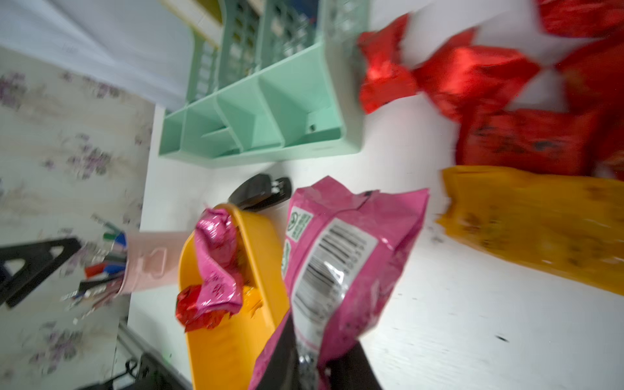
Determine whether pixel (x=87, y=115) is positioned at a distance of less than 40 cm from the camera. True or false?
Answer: false
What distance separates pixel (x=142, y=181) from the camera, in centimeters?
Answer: Looks like 69.5 cm.
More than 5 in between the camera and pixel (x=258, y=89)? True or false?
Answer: true
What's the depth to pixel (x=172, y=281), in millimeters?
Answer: Approximately 369 mm.
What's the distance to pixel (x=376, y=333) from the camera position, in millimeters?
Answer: Estimated at 208 mm.
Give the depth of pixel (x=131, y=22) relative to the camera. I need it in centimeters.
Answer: Roughly 32.8 cm from the viewpoint.
